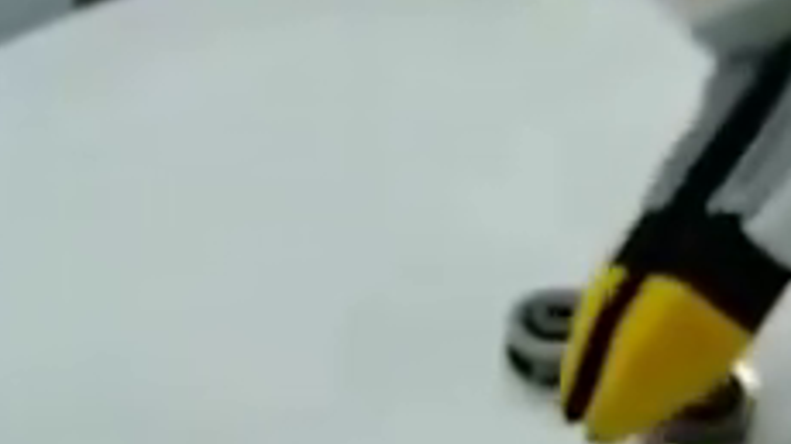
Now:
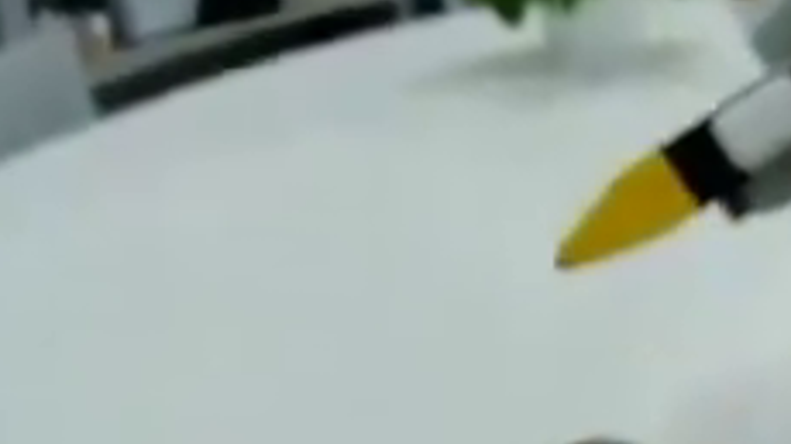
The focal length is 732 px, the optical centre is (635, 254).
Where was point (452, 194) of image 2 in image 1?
[428, 70]
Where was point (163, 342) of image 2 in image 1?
[127, 210]
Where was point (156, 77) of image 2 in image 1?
out of view
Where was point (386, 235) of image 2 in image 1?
[359, 107]
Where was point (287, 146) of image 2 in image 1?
[265, 28]
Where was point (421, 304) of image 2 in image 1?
[389, 169]
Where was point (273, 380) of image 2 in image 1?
[235, 242]
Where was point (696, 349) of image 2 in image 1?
hidden
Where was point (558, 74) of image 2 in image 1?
out of view
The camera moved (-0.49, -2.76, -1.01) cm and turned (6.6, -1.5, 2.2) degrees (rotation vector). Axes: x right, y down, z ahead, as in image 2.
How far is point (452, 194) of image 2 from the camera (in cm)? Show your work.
Same point in image 1: (428, 70)
Lens distortion: too large to triangulate
Depth ≈ 58.8 cm
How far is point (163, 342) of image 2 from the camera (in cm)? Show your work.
Same point in image 1: (127, 210)
Lens distortion: too large to triangulate
Depth ≈ 39.4 cm
